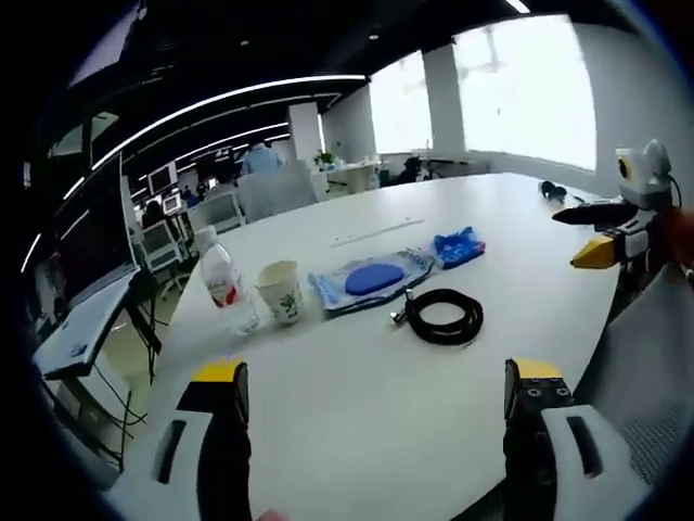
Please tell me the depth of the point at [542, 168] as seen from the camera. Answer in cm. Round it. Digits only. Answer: 169
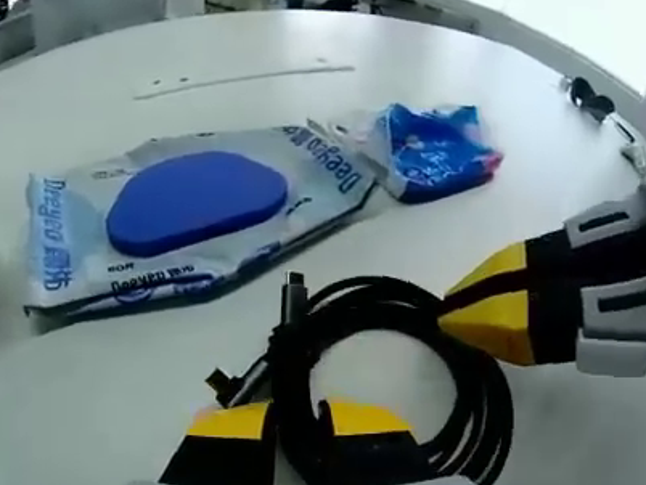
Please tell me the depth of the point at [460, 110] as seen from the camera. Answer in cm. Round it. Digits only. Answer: 28
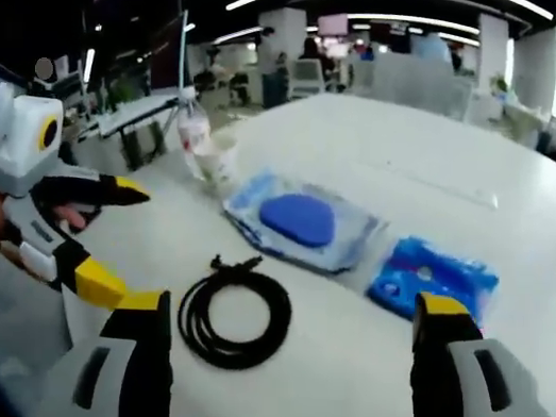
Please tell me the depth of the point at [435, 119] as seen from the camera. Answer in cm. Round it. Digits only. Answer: 63
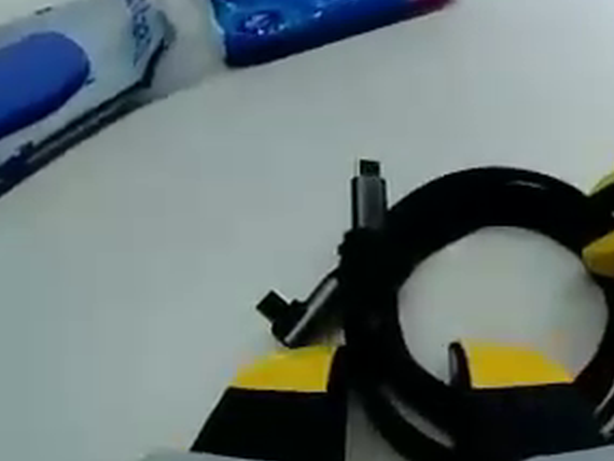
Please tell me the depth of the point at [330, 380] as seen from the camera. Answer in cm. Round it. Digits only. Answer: 10
